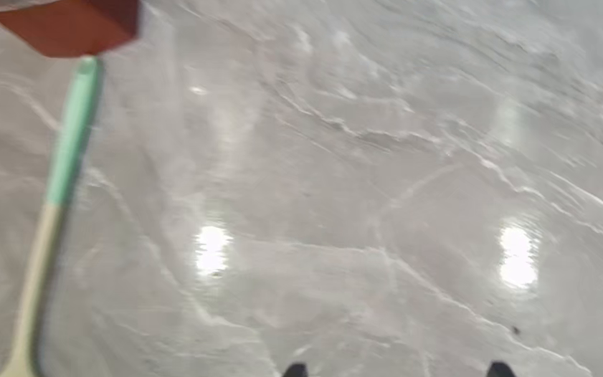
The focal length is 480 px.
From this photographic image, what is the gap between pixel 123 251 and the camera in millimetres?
408

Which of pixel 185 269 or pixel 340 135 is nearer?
pixel 340 135

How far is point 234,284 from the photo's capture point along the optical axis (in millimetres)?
373

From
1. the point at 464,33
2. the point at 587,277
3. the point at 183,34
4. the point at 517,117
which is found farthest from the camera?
the point at 183,34

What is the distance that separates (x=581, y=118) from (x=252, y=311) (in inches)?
10.30

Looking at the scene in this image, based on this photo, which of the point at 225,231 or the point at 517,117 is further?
the point at 225,231

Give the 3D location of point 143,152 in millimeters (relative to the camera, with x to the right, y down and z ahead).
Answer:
(-120, -30, 416)

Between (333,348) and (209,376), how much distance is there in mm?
90

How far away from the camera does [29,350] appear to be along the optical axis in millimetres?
415

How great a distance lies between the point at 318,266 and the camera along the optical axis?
35.3 cm

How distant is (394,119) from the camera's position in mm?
347

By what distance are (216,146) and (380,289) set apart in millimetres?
163

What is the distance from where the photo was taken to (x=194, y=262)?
1.269ft

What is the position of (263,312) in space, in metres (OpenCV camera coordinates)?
(-0.022, 0.077, 0.363)

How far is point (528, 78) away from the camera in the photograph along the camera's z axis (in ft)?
1.04

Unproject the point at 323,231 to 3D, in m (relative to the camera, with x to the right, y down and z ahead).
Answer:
(0.019, 0.027, 0.355)

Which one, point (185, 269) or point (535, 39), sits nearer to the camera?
point (535, 39)

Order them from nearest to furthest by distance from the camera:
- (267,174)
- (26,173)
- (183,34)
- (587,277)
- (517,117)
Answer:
1. (587,277)
2. (517,117)
3. (267,174)
4. (183,34)
5. (26,173)

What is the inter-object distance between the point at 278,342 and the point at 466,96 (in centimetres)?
20.7

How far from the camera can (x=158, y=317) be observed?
39.0 centimetres

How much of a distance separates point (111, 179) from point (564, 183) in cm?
34.4

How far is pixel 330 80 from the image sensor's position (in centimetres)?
37.0

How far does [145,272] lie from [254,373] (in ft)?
0.36
